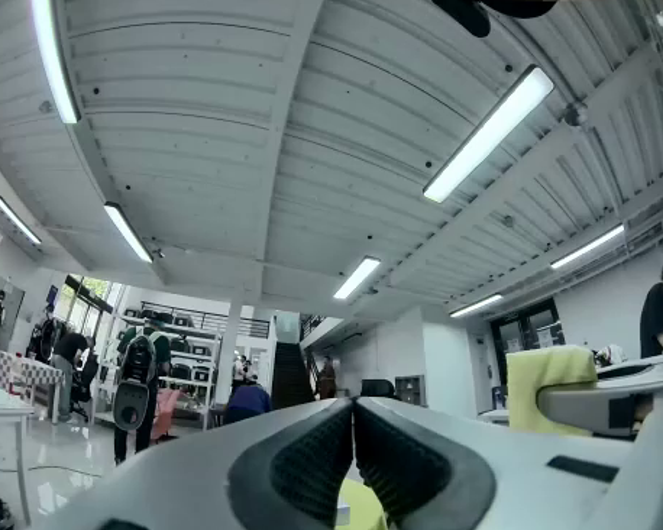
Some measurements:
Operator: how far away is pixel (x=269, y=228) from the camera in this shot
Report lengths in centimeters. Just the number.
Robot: 267.5
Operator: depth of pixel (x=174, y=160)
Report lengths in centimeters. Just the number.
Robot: 181.0
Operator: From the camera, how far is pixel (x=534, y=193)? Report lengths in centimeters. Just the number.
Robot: 181.2
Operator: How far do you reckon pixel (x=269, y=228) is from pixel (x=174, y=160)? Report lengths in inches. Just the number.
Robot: 50.3
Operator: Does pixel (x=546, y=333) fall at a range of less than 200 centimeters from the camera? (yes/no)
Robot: no
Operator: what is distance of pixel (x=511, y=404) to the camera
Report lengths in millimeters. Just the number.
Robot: 118
